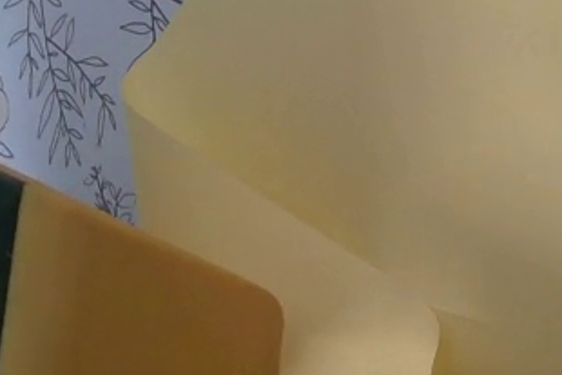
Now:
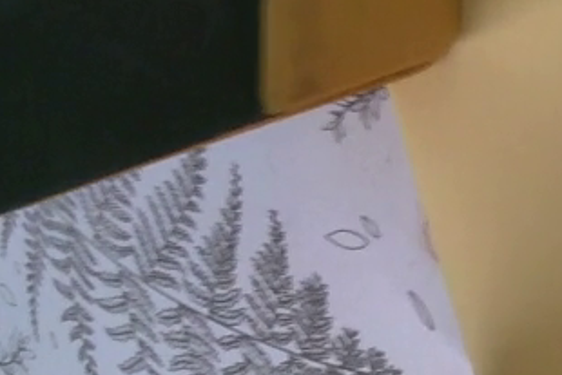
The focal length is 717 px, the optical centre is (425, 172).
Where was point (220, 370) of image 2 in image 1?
out of view
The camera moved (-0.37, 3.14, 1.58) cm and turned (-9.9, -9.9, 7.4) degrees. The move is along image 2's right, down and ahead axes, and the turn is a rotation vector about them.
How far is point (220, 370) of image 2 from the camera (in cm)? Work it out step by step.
In image 1: out of view, so can't triangulate
Depth ≈ 15.1 cm
